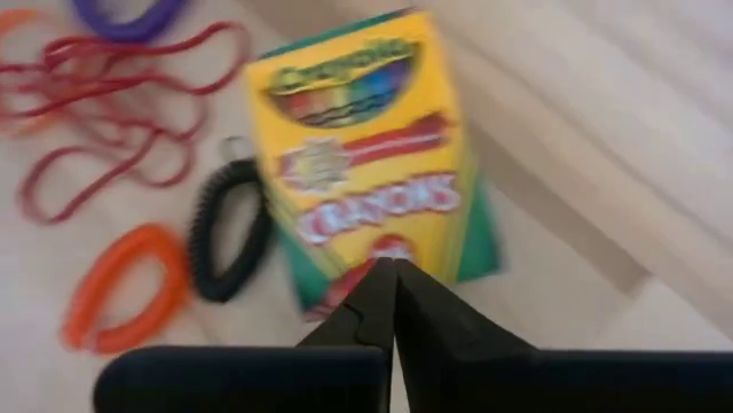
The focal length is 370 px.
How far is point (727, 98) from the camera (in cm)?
14.6
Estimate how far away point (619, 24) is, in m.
0.153
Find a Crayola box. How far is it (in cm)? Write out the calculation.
Location: (375, 188)
Opposite edges: (270, 194), (463, 136)
Size in pixels = √((463 - 270)² + (194 - 136)²) = 202 px
Physical size ≈ 6.9 cm
Depth = focal length × physical size / size in pixels = 370 × 6.9 / 202 = 12.6 cm
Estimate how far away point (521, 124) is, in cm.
15.3
